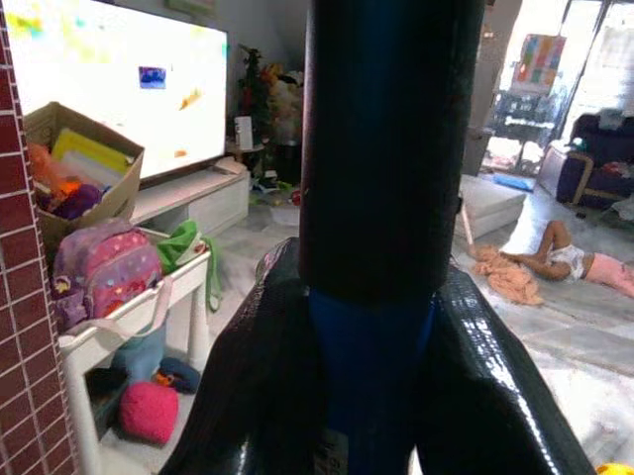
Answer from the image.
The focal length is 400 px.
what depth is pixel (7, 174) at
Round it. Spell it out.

forty-nine centimetres

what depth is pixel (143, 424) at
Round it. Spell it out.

ninety-seven centimetres

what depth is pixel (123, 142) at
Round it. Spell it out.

one hundred one centimetres

